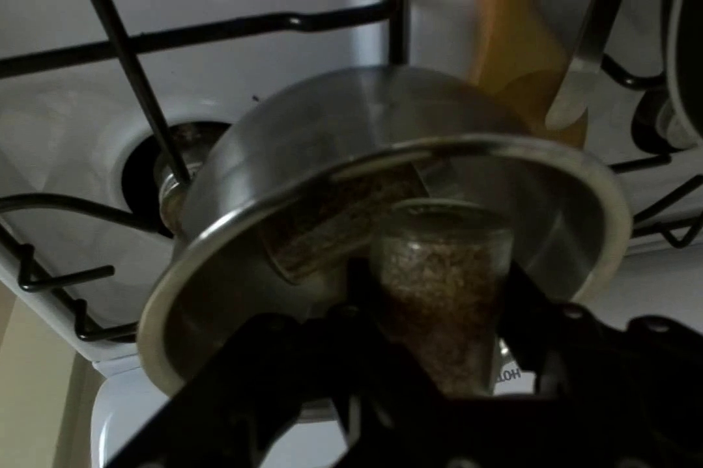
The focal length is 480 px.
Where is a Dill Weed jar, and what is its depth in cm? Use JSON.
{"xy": [440, 248], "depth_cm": 13.1}
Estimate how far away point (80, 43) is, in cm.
20.8
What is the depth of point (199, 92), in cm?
23.9
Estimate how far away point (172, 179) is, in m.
0.268
